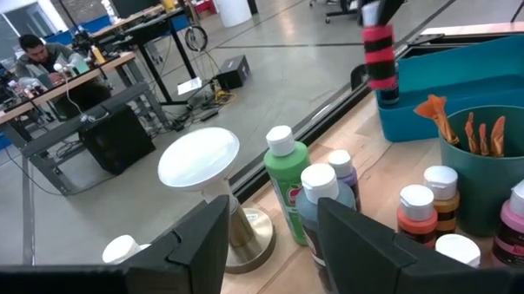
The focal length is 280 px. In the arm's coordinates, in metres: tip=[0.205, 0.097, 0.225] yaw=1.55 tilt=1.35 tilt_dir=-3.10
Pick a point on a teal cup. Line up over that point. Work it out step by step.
Teal cup: at (490, 174)
Where the gripper would land: below the picture
Error right in the picture: about 0.178 m
Error up in the picture: about 0.116 m
Picture right, in the arm's axes = (cos(yaw), sin(yaw)) = (cos(1.55), sin(1.55)) = (0.021, 1.000)
Picture up, in the arm's axes = (-sin(yaw), cos(yaw)) = (-1.000, 0.021)
Move = error right * picture right + error up * picture up = 0.178 * (0.021, 1.000) + 0.116 * (-1.000, 0.021) = (-0.112, 0.180) m
Goal = tip + move = (0.205, 0.097) + (-0.112, 0.180) = (0.093, 0.277) m
Length of the move = sqrt((-0.112)^2 + 0.180^2) = 0.212 m
Lined up before moving (within 0.02 m)? 0.212 >= 0.02, so no
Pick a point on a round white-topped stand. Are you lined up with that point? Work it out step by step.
Round white-topped stand: at (196, 163)
Where the gripper would land: below the picture
Error right in the picture: about -0.084 m
Error up in the picture: about 0.161 m
Picture right, in the arm's axes = (cos(yaw), sin(yaw)) = (cos(1.55), sin(1.55)) = (0.021, 1.000)
Picture up, in the arm's axes = (-sin(yaw), cos(yaw)) = (-1.000, 0.021)
Move = error right * picture right + error up * picture up = -0.084 * (0.021, 1.000) + 0.161 * (-1.000, 0.021) = (-0.163, -0.081) m
Goal = tip + move = (0.205, 0.097) + (-0.163, -0.081) = (0.042, 0.016) m
Length of the move = sqrt((-0.163)^2 + (-0.081)^2) = 0.182 m
Lined up (within 0.02 m)? 0.182 >= 0.02, so no
